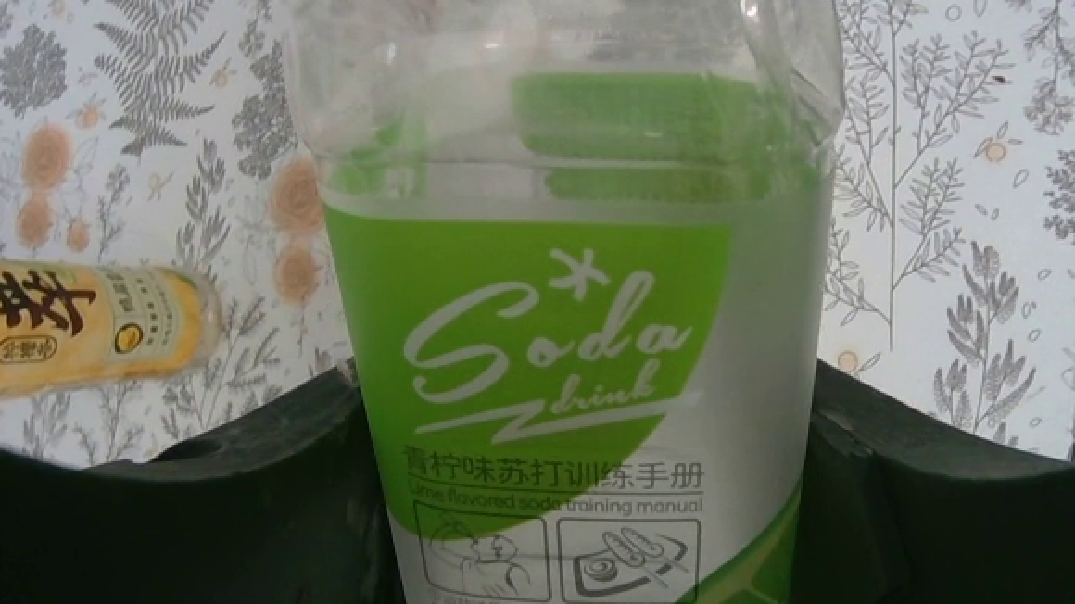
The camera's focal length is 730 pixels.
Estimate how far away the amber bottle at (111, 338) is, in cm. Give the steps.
Actual span ~ 5.4 cm
Edge pixels: (111, 267), (111, 380)
Span in pixels = 380 - 267 = 113 px
Depth = focal length * actual span / span in pixels = 730 * 5.4 / 113 = 34.9 cm
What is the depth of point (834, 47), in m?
0.320
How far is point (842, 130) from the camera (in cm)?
32.1
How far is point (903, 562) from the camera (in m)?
0.066
